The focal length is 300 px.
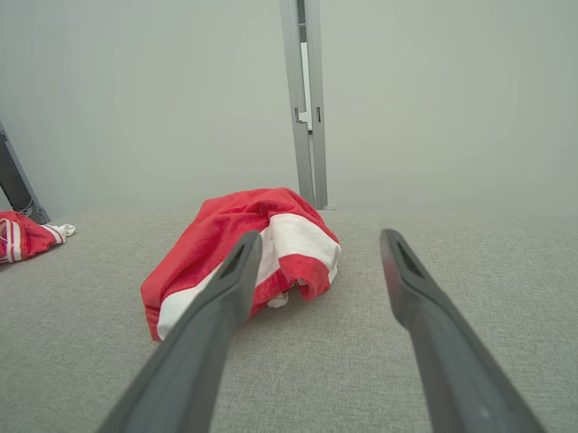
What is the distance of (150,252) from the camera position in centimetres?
41.8

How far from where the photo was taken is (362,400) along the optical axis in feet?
0.68

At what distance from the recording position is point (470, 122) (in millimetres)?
632

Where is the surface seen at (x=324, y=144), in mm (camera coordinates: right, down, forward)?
(90, -180, 742)

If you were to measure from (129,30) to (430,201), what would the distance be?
2.816 feet

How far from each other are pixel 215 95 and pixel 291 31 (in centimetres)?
24.0

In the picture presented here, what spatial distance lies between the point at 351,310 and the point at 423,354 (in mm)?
215

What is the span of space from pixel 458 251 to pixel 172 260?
31.6cm

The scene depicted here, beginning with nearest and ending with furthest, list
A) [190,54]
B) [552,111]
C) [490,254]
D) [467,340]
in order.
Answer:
[467,340], [490,254], [552,111], [190,54]

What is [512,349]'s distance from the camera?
0.730 ft

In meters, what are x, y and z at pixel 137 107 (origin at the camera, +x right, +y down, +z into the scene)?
(-0.409, -0.296, 0.827)

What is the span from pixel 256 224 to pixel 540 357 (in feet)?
0.83

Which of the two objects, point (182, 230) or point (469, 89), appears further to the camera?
point (469, 89)

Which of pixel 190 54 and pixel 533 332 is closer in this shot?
pixel 533 332

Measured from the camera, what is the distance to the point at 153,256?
408 mm

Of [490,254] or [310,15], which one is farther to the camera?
[310,15]

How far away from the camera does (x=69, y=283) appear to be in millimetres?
377

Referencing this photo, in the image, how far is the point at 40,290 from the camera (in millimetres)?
373

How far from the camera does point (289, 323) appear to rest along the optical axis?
0.27 metres

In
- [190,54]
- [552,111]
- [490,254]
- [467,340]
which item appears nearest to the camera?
[467,340]

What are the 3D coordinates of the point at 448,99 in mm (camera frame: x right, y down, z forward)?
(349, -257, 624)

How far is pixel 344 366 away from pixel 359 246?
0.17m

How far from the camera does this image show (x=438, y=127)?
2.146 feet
